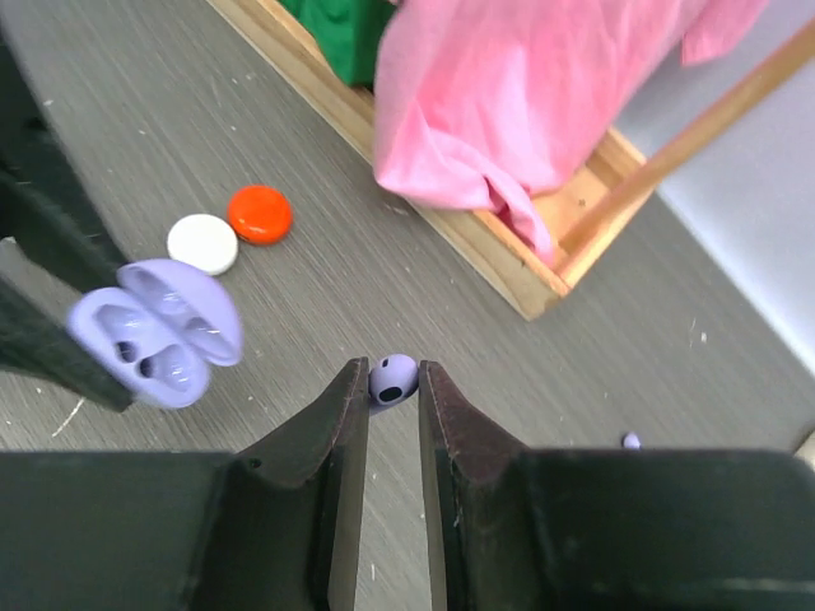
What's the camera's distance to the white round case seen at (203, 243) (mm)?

approximately 363 millimetres

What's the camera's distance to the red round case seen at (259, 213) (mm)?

approximately 387 millimetres

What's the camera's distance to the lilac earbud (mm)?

approximately 136 millimetres

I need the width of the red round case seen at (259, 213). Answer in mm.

approximately 49 millimetres

